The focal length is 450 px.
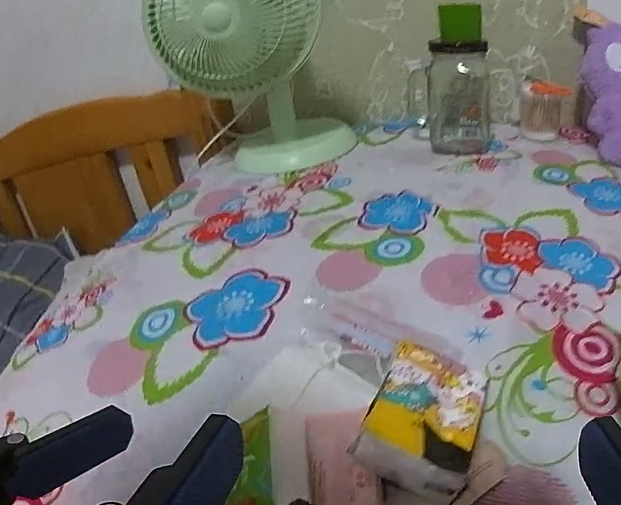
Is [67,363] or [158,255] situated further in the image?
[158,255]

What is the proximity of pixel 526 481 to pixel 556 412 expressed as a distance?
4.7cm

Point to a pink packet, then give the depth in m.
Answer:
(340,491), 0.171 m

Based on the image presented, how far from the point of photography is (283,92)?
0.573 metres

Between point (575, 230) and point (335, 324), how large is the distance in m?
0.232

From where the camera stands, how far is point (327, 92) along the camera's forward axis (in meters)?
0.677

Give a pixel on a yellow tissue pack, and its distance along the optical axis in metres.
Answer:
(424, 413), 0.177 metres

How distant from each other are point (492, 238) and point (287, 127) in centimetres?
34.1

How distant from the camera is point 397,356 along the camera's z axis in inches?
8.26

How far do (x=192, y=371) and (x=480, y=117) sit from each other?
0.412 m

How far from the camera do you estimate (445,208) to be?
41.2 cm

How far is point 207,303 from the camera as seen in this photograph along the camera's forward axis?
358 mm

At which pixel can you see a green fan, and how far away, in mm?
(246, 35), 440 mm

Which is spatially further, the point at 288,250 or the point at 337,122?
the point at 337,122

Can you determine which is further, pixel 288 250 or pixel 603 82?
pixel 603 82

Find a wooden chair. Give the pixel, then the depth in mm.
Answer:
[83, 169], 872 mm

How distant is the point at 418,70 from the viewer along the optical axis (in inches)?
24.13

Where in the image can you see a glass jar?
(459, 95)

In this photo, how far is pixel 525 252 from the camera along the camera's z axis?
0.330 meters

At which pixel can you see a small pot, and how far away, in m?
[542,109], 0.504 m

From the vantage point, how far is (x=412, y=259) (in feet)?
1.154

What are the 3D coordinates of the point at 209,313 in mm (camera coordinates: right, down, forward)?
(-80, 46, 345)

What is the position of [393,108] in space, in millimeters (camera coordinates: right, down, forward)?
(118, -221, 657)
